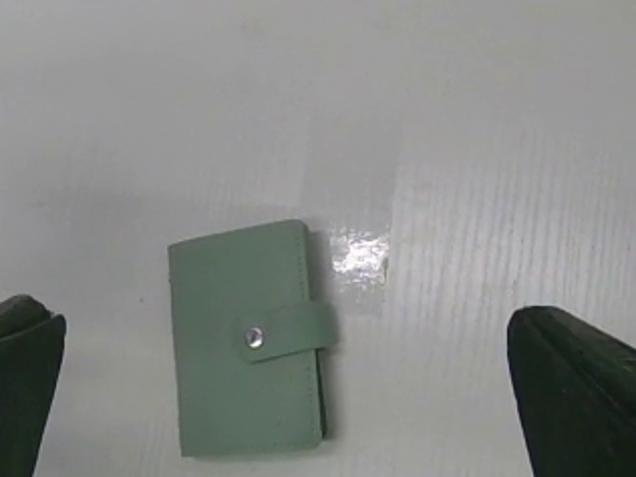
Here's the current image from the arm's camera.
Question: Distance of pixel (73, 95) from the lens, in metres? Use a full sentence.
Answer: Measured from the camera, pixel (73, 95) is 0.451 m away.

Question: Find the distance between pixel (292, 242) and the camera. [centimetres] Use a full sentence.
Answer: Pixel (292, 242) sits 36.0 cm from the camera.

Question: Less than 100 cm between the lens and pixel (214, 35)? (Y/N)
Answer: Y

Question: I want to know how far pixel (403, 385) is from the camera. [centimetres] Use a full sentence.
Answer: From where the picture was taken, pixel (403, 385) is about 34.6 cm away.

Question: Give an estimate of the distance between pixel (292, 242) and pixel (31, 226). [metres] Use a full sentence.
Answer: From pixel (292, 242) to pixel (31, 226) it is 0.175 m.

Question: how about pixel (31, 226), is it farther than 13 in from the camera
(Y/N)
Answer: Y

